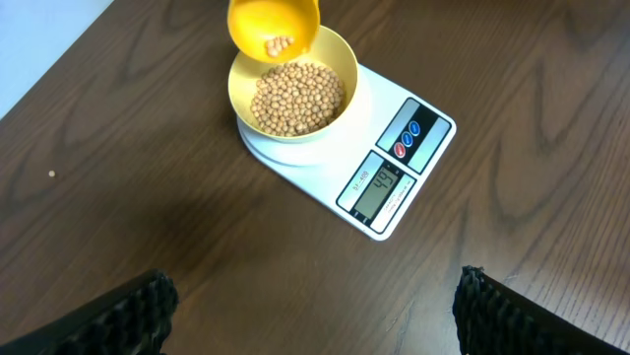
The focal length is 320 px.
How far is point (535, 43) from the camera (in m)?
0.370
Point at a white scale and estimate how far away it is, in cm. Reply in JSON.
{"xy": [361, 169], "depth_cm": 31.9}
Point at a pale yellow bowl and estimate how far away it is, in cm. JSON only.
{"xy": [331, 53], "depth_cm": 31.4}
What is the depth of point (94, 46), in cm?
42.4
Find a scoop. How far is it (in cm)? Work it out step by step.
Position in the image: (263, 20)
Edges: (229, 31), (317, 31)
Span in pixels = 317 - 229 = 88 px
True span ≈ 6.4 cm
Distance = focal length × true span / span in pixels = 320 × 6.4 / 88 = 23.3 cm
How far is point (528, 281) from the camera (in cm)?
29.4
